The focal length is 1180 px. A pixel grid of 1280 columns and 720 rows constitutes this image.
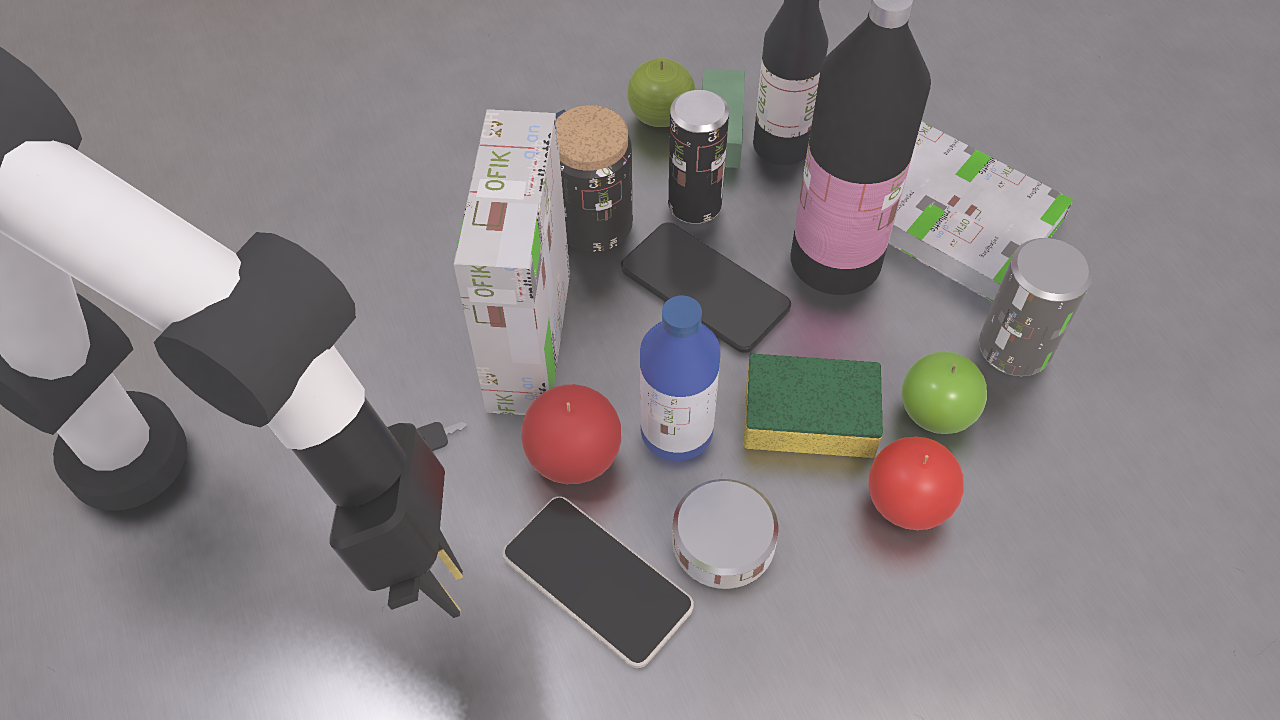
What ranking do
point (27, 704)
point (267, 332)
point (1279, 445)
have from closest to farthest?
point (267, 332) < point (27, 704) < point (1279, 445)

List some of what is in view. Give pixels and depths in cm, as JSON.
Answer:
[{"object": "phone", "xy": [598, 581], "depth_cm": 94.6}, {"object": "bottle", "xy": [678, 382], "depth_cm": 91.2}]

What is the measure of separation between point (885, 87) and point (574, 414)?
35.3 centimetres

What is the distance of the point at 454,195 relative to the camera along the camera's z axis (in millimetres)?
1182

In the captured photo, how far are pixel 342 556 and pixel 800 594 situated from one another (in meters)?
0.39

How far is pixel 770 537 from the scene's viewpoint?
0.94 m

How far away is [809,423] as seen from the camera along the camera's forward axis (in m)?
0.99

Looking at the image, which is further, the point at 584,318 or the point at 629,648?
the point at 584,318

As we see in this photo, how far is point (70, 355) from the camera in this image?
2.749 feet

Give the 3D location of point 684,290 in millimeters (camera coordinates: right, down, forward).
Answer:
(42, -65, 1105)

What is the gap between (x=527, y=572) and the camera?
95.1cm

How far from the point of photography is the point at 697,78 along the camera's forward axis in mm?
1272

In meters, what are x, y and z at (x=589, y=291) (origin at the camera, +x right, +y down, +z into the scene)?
(-0.048, -0.065, 1.115)

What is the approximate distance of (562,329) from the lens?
1.09 meters

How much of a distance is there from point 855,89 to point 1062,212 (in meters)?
0.33

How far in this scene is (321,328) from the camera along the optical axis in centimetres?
67.6

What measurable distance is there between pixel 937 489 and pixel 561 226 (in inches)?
15.30

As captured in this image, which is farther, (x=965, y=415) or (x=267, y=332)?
(x=965, y=415)
